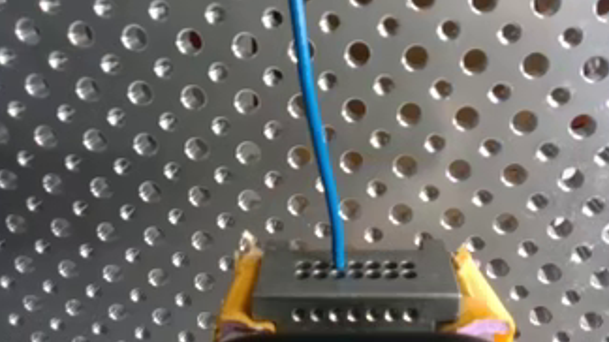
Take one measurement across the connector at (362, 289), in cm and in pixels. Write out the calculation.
Actual span: about 3.9 cm
Endpoints: (254, 292), (457, 287)
Span in the image = sqrt((457 - 254)^2 + (292 - 287)^2) = 203 px
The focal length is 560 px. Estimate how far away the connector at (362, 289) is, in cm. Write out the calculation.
Distance = focal length * actual span / span in the image = 560 * 3.9 / 203 = 10.8 cm
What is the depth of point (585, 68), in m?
0.197
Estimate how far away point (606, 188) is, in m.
0.209
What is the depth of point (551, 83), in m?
0.196
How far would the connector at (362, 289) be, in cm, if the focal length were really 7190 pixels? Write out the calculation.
Distance = focal length * actual span / span in the image = 7190 * 3.9 / 203 = 138.1 cm
